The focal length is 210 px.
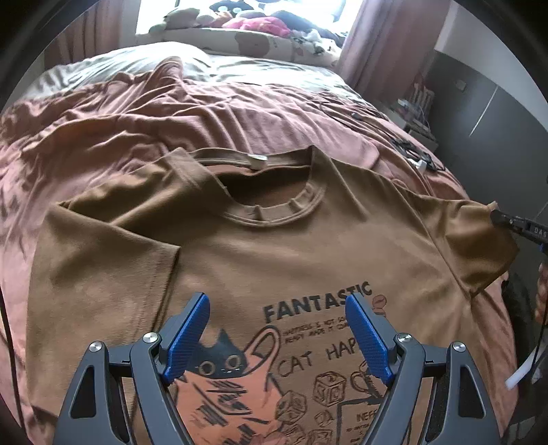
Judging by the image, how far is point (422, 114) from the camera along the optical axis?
0.96 m

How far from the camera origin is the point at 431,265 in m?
0.23

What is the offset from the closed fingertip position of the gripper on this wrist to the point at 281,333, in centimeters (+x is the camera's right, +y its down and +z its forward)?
(0.5, 3.9, 2.1)

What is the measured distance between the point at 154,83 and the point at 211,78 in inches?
8.38

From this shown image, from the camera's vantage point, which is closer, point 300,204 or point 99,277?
point 99,277

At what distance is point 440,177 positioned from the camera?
358mm

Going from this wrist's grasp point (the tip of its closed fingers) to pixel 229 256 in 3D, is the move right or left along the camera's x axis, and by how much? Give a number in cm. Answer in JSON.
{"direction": "left", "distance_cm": 4.0}

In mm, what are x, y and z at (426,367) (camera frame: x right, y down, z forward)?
(57, 48, 52)

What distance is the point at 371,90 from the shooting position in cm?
98.8

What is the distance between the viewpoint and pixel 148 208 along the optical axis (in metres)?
0.17

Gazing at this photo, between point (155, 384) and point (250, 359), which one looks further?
point (250, 359)

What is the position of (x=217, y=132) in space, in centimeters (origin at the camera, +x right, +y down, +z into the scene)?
(-7.4, -13.4, 23.8)

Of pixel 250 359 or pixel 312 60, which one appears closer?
pixel 250 359

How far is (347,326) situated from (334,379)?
1.94 inches

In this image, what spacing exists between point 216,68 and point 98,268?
705mm

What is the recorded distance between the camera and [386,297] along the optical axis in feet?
0.63

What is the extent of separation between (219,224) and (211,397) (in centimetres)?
14.8

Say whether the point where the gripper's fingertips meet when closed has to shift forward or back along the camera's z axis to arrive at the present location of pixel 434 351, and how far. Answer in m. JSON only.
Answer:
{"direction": "back", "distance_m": 0.072}

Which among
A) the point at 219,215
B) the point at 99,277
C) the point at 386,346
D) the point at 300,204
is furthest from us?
the point at 300,204

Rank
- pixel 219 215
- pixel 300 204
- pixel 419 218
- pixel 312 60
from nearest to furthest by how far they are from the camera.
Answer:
1. pixel 219 215
2. pixel 300 204
3. pixel 419 218
4. pixel 312 60

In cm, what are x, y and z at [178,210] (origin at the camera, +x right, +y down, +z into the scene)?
(-8.8, -2.5, 17.6)

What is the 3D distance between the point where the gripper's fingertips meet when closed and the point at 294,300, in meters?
0.05

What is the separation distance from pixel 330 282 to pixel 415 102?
151.5 centimetres

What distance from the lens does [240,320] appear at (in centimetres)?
15.0

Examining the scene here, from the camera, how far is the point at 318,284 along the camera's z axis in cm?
18.5

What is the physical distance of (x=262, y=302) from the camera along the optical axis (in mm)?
163

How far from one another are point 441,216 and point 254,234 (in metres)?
0.35
